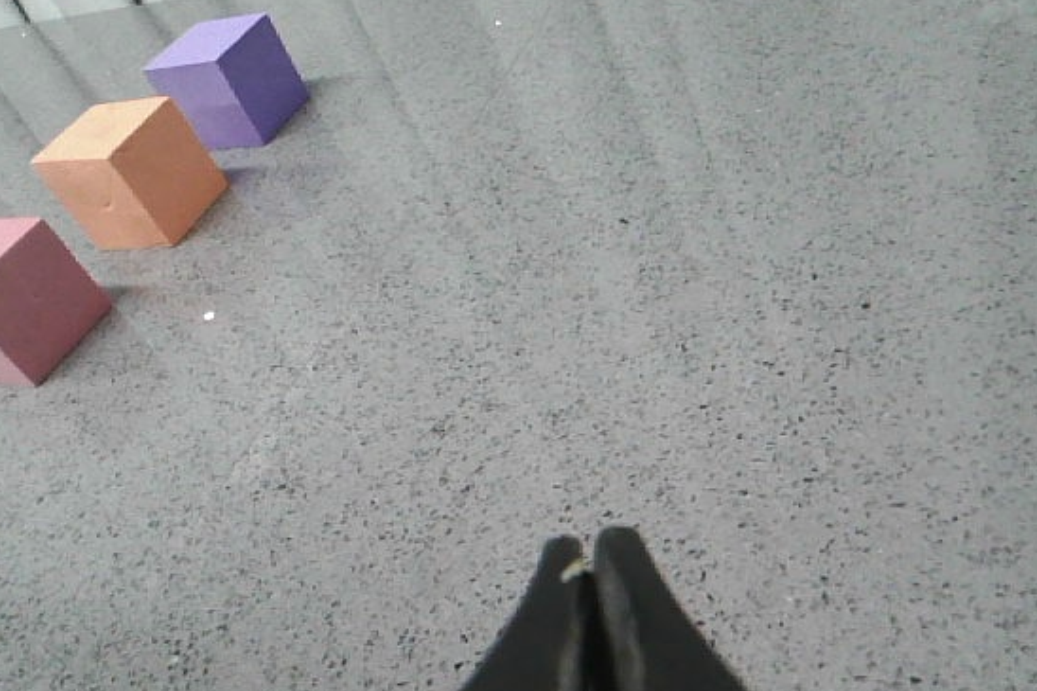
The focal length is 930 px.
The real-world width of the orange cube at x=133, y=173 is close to 8.0 cm.
